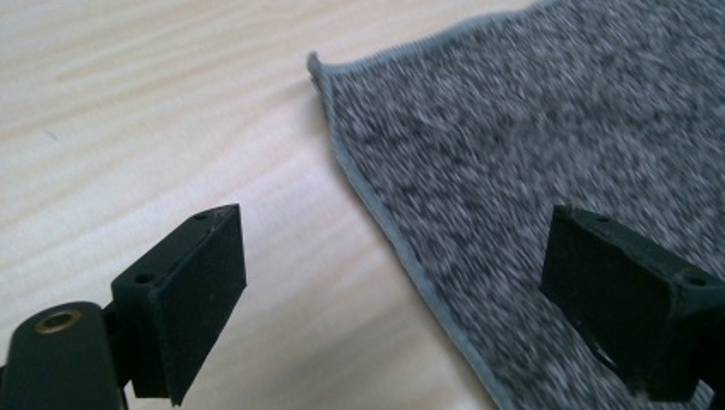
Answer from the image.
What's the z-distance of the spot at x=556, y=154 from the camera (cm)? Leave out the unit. 16.2
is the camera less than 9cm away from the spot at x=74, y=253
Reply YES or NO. NO
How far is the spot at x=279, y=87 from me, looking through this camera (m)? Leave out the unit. 0.161
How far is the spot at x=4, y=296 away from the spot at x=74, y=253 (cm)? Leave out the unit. 2.2
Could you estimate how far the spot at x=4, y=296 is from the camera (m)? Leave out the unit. 0.118
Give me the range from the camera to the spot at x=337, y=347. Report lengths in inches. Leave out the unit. 4.8
